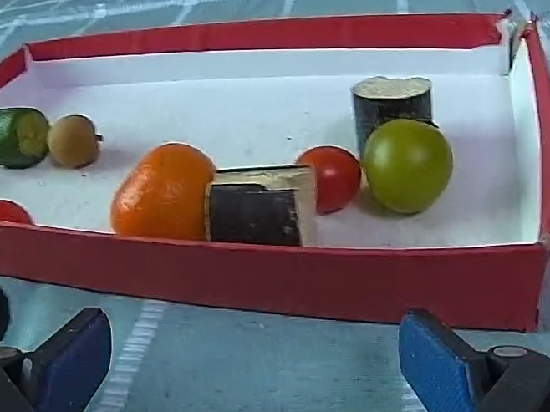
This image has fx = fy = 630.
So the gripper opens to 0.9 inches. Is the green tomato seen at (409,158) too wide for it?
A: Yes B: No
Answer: A
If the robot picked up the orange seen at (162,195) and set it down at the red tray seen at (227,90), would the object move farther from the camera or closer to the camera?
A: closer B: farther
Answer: B
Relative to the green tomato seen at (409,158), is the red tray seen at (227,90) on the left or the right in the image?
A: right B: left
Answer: B
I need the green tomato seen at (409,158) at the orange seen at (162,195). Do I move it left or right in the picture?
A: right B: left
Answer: B
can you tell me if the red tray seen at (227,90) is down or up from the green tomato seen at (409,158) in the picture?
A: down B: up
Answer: B
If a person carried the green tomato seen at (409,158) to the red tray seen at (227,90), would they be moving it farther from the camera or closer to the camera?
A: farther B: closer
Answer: A
